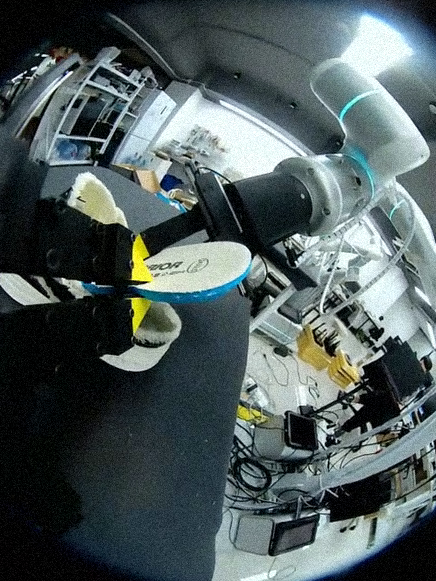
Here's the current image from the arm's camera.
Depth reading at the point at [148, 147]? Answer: 3.321 metres
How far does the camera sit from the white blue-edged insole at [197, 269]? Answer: 0.106 metres
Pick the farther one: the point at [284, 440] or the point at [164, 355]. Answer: The point at [284, 440]
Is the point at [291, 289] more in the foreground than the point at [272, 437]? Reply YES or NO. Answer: NO
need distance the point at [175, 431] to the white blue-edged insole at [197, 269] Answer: 0.148 metres
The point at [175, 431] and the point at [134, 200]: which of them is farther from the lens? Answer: The point at [134, 200]
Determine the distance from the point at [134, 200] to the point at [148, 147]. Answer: 4.356 metres
